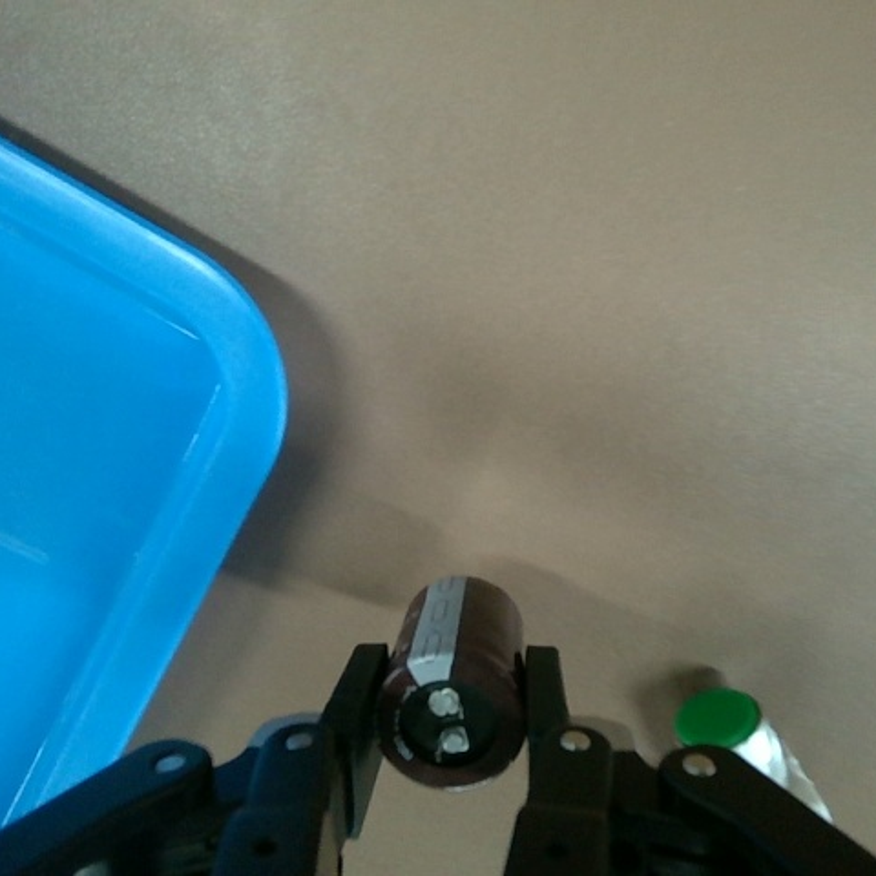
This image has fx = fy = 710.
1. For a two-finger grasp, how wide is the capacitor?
around 2.8 cm
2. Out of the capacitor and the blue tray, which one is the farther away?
the blue tray
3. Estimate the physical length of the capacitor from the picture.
around 4.8 cm
